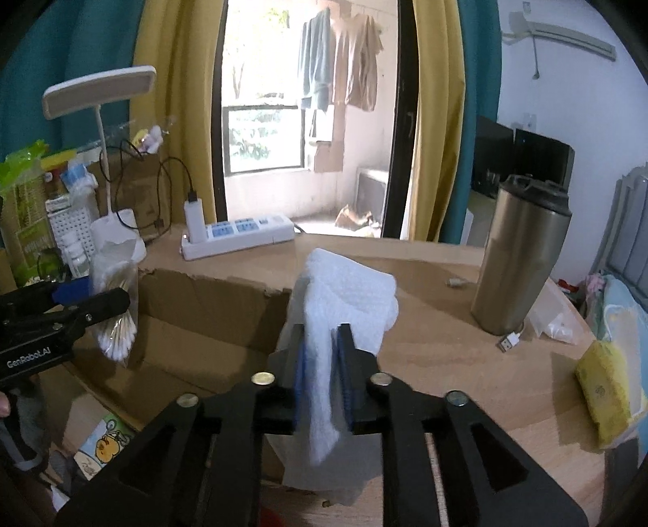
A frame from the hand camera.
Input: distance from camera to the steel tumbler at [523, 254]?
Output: 17.7 cm
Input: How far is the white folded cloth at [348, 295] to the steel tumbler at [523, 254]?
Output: 17.7 cm
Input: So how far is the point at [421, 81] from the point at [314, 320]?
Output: 88.6 cm
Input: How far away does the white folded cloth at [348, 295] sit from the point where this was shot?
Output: 14.6 cm
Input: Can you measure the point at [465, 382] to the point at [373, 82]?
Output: 159.9 cm
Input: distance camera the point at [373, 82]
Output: 120.0 cm
